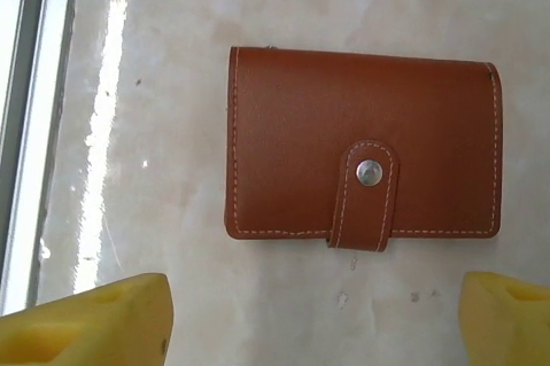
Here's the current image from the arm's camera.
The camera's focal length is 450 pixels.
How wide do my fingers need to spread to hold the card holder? 7.5cm
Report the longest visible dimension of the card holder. 10.6cm
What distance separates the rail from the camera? 18.1cm
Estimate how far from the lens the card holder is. 16.8cm
